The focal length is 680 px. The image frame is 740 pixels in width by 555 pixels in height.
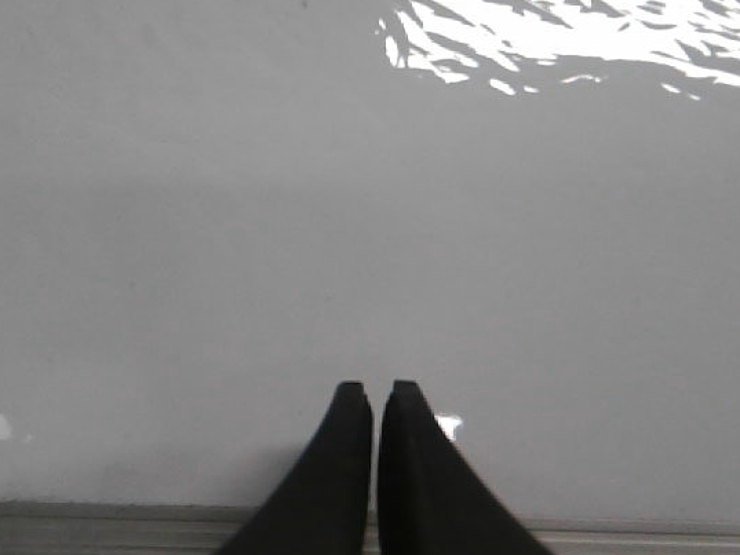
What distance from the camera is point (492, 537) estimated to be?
0.239ft

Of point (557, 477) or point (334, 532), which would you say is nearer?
point (334, 532)

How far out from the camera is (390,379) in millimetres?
152

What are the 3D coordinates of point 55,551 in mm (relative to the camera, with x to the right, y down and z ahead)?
(-63, 55, 143)

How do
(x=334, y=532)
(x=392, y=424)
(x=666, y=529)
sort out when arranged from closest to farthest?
(x=334, y=532) < (x=392, y=424) < (x=666, y=529)

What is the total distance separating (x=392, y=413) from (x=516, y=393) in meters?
0.06

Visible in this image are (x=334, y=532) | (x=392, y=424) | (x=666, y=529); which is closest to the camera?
(x=334, y=532)

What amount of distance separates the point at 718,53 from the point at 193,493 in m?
0.15

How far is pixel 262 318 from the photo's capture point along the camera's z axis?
6.02 inches

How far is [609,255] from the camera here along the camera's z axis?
153 millimetres

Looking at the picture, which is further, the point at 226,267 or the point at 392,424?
the point at 226,267

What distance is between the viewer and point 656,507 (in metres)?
0.15

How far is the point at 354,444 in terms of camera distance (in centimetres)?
9.2

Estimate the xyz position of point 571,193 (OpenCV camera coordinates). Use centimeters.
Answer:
(4.6, -1.9, 15.4)

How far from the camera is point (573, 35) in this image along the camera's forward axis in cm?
15.7

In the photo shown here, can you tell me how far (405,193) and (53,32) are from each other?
0.09m

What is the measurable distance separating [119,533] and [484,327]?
87 millimetres

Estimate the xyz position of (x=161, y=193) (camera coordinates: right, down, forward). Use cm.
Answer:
(-4.7, -1.9, 15.5)

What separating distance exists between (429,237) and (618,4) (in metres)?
0.07

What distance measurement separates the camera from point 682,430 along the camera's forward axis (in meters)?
0.15

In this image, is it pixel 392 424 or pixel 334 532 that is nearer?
pixel 334 532

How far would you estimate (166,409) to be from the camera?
0.15 metres

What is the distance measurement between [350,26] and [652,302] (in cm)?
9.3
